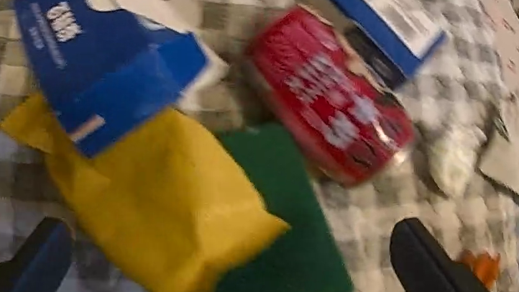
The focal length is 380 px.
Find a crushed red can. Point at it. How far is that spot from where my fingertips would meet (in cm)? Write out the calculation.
Where the fingertips would meet: at (228, 214), depth ≈ 13.1 cm
Crushed red can: at (350, 124), depth ≈ 15.6 cm
Ahead = object depth - fingertip depth = 15.6 - 13.1 = 2.5 cm
Right of the fingertips ≈ 5.1 cm
Down from the fingertips ≈ -3.1 cm
Distance = √(ahead² + right² + down²) = √(2.5² + 5.1² + (-3.1)²) = 6.5 cm
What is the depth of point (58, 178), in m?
0.14
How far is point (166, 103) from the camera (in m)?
0.14
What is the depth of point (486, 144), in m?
0.21
